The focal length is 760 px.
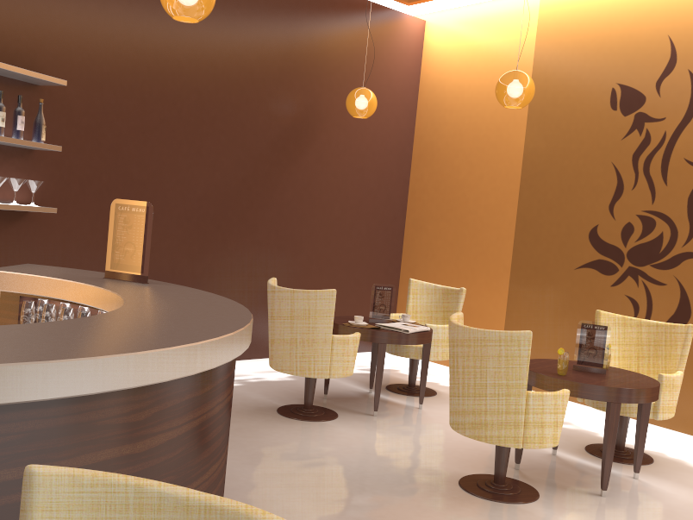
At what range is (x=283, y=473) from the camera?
14.7ft

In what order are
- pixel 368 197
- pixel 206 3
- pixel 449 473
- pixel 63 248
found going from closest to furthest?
1. pixel 206 3
2. pixel 449 473
3. pixel 63 248
4. pixel 368 197

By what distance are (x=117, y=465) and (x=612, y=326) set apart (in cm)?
466

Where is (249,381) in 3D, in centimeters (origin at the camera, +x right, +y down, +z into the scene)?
(-87, 109, 684)

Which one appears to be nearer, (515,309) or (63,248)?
(63,248)

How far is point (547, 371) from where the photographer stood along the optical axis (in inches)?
194

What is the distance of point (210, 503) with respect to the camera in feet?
4.58

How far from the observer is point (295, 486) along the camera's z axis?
4.30 m

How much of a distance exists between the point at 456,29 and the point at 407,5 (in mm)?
601

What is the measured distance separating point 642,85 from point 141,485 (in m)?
6.12

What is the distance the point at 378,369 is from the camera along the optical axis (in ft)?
19.7

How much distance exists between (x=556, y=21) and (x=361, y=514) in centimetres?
512

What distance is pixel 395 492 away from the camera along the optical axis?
14.3 feet

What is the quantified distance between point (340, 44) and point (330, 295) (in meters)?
3.29

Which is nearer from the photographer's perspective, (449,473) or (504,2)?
(449,473)

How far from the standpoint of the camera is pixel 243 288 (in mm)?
7180

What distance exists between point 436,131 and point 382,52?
1.02 m

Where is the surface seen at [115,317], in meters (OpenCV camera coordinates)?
(-0.81, 0.20, 2.67)

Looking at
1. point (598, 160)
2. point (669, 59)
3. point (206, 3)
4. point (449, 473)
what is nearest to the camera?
point (206, 3)

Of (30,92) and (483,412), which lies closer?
(483,412)

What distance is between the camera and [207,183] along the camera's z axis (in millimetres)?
6734

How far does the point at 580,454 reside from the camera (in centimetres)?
553

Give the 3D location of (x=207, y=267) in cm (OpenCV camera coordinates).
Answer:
(-125, 7, 684)
